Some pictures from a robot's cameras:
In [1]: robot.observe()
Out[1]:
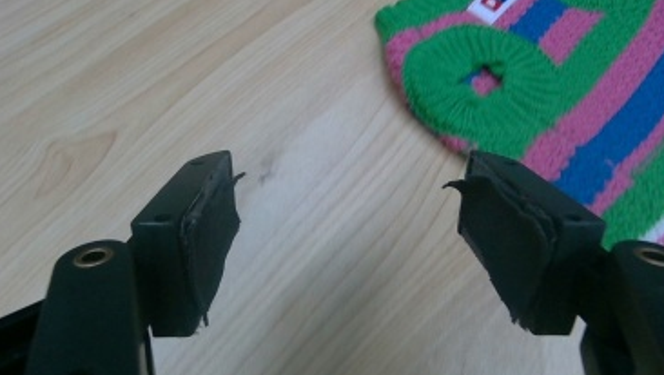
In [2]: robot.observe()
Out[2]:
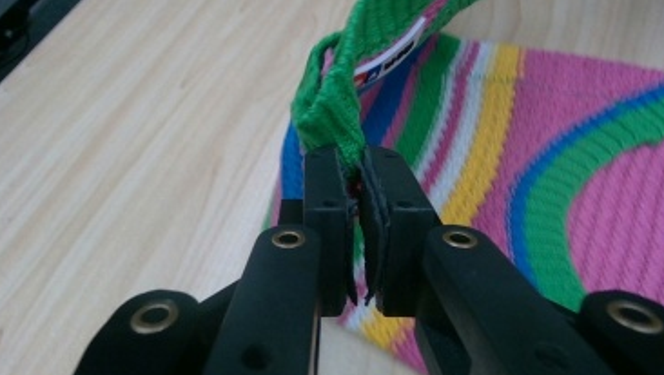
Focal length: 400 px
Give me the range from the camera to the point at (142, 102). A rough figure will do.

approx. 27 cm

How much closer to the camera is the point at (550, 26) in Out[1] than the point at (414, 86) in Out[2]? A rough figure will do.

3 cm

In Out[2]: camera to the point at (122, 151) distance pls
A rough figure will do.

approx. 25 cm

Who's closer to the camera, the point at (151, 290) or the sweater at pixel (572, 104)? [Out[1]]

the point at (151, 290)

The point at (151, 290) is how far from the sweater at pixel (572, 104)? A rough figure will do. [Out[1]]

approx. 17 cm

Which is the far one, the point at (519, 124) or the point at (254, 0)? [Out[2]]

the point at (254, 0)

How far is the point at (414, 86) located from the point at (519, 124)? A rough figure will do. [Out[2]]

approx. 6 cm

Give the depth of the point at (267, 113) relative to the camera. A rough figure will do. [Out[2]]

approx. 24 cm

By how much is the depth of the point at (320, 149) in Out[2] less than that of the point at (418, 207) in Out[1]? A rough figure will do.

4 cm

